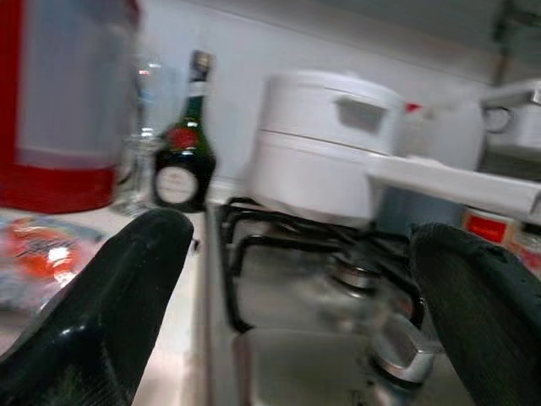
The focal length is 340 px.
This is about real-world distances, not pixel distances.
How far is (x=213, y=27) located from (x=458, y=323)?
60.1 cm

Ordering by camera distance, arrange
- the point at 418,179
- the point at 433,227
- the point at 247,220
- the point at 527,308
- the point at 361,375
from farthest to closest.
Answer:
the point at 247,220
the point at 418,179
the point at 361,375
the point at 433,227
the point at 527,308

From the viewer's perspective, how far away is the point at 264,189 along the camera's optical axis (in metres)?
0.435

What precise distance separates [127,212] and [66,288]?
0.412 metres

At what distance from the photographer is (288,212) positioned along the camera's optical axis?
1.371 feet

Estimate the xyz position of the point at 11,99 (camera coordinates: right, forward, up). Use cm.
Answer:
(-27.2, 35.5, 10.2)

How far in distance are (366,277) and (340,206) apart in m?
0.120

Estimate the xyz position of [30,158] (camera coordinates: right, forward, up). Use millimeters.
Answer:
(-264, 371, 43)

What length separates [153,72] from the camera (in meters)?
0.490

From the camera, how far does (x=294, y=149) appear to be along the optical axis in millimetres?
410

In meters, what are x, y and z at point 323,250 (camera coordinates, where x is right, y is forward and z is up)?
(0.049, 0.324, -0.050)

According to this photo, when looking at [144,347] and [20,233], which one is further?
[20,233]

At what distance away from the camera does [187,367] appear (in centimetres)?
18.1

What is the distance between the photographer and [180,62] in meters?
0.562

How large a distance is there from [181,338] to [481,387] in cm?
17.1

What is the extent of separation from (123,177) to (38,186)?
131mm

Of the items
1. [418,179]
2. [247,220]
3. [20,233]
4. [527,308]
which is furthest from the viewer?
[247,220]

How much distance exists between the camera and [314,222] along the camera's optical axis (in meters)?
0.439

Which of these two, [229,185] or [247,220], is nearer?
[247,220]

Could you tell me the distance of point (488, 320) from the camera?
0.225ft

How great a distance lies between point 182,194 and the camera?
0.502 metres

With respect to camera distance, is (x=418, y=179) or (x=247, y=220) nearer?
(x=418, y=179)

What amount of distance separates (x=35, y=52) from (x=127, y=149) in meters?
0.165
